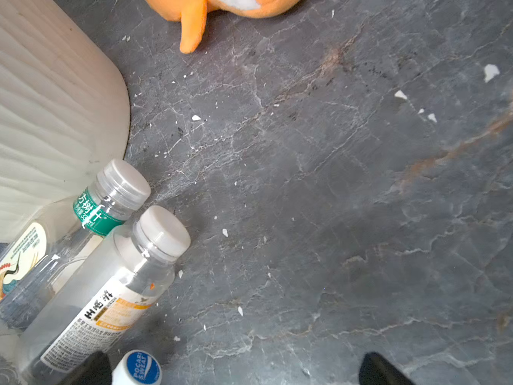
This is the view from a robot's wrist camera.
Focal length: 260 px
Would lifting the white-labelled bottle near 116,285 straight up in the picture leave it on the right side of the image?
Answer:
no
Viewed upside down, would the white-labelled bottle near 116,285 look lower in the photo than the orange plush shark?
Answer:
no
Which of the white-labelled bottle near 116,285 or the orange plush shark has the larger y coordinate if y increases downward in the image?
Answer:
the white-labelled bottle
